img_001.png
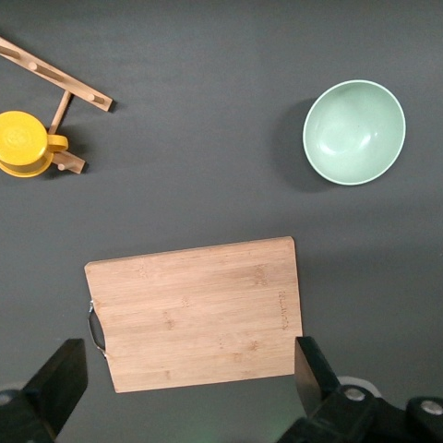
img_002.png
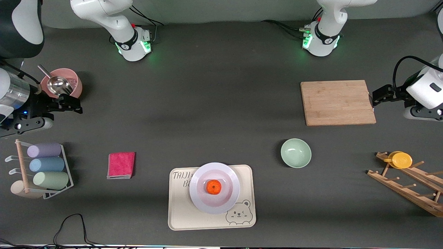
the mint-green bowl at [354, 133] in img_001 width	0.134 m
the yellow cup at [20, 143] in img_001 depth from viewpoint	0.432 m
